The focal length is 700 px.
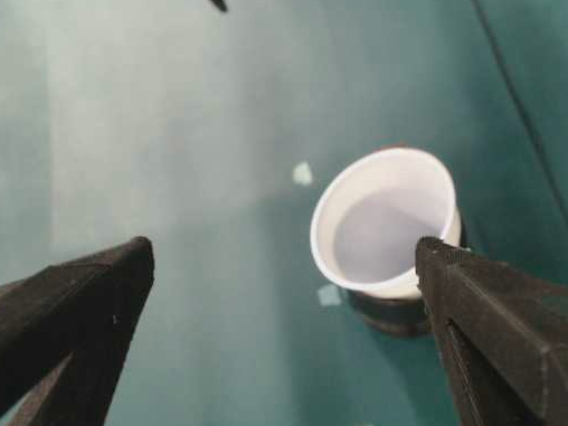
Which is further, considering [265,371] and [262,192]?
[262,192]

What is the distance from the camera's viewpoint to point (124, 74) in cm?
57.2

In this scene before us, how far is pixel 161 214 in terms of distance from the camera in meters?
0.50

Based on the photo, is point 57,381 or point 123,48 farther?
point 123,48

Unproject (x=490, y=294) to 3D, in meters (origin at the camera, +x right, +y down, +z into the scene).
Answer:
(0.025, 0.010, 0.085)

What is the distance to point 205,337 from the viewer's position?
447 millimetres

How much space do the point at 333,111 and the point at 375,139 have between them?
0.131ft

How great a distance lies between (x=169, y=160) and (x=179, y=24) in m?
0.13

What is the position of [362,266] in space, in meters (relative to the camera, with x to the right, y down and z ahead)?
(0.044, 0.030, 0.391)

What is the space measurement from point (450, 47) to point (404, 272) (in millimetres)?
196

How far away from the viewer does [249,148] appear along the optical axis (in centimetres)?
50.9

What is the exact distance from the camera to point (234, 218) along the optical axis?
0.48 m

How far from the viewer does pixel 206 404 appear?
1.395 feet

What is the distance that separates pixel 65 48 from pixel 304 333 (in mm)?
336

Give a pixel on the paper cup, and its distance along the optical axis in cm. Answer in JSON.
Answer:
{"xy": [385, 223], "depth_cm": 40.2}

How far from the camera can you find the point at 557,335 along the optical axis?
0.230 feet

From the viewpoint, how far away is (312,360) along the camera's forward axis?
0.42 meters
